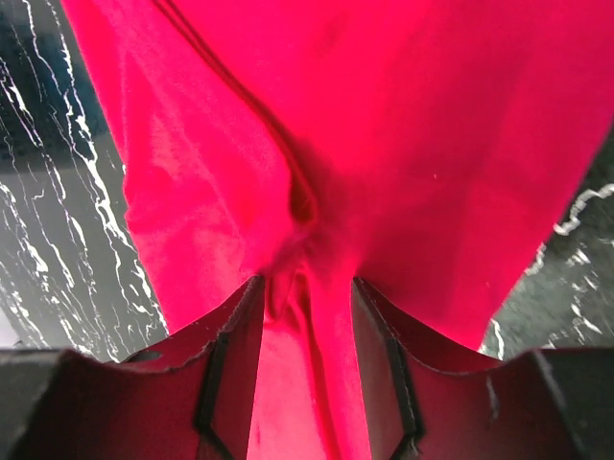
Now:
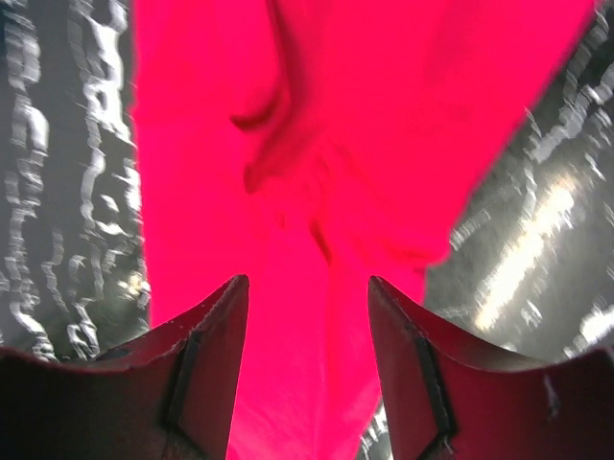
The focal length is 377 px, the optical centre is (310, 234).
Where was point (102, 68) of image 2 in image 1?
[97, 191]
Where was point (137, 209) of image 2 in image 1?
[150, 297]
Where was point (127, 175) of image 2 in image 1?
[138, 272]
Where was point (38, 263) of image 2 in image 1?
[110, 325]
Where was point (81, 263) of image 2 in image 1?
[132, 330]
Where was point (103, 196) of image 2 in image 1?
[128, 285]
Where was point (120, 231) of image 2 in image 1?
[145, 311]
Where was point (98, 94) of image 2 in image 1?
[101, 210]
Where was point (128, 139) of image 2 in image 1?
[128, 244]
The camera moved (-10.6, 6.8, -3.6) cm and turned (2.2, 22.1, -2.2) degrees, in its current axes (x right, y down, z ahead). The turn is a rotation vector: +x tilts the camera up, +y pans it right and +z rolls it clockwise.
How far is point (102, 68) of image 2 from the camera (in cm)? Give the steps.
In image 1: (97, 191)
Lens distortion: small
With the camera's turn undone = (97, 191) rotated by (-2.2, -22.1, 2.2) degrees = (-160, 177)
Disparity in x = -160 - 102 = -262 px
Pixels from centre = -160 - 310 = -470 px
Depth = (focal length * move right - pixels from centre * move ahead) / disparity = (377 * (-10.6) - (-470) * (-3.6)) / (-262) = (-3996.2 - 1692) / (-262) = -5688.2 / (-262) = 21.7 cm
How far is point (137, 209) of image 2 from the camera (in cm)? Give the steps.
In image 1: (150, 297)
Lens distortion: small
With the camera's turn undone = (150, 297) rotated by (-2.2, -22.1, 2.2) degrees = (-75, 322)
Disparity in x = -75 - 137 = -212 px
Pixels from centre = -75 - 310 = -385 px
Depth = (focal length * move right - pixels from centre * move ahead) / disparity = (377 * (-10.6) - (-385) * (-3.6)) / (-212) = (-3996.2 - 1386) / (-212) = -5382.2 / (-212) = 25.4 cm
